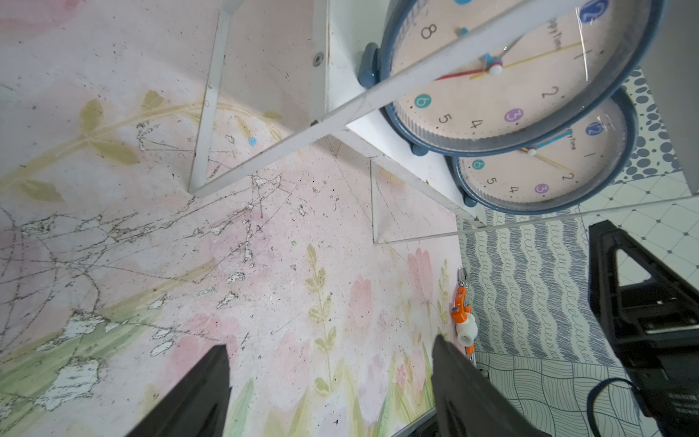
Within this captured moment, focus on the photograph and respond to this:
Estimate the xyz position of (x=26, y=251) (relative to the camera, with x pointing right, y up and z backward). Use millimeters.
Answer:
(-191, -19, -149)

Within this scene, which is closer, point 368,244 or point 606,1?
point 606,1

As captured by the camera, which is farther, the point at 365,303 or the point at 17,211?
the point at 365,303

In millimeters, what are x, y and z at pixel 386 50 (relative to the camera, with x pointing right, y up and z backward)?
(19, 84, -142)

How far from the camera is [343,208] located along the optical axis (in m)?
0.39

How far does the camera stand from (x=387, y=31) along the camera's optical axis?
13.7 centimetres

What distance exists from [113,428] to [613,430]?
842mm

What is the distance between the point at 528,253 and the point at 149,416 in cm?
84.2

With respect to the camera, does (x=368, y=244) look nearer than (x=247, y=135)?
No

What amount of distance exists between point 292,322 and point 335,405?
0.365 feet

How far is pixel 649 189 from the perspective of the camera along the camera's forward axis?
62.0 cm

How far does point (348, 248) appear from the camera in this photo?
0.39m

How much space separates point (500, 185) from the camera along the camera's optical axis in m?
0.28

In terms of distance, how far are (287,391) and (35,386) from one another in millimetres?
186

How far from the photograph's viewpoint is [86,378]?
0.16 m

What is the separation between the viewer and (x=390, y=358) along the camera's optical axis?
1.381 feet

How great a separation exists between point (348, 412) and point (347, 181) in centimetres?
27.9

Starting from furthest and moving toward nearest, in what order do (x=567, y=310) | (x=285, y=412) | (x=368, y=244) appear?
(x=567, y=310) → (x=368, y=244) → (x=285, y=412)

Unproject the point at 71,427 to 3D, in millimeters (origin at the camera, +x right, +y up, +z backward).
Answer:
(-164, -115, -156)

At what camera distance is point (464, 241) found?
0.84 meters

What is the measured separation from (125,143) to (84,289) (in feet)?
0.33

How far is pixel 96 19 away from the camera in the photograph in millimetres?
191

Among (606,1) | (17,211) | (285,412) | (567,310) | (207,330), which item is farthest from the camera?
(567,310)
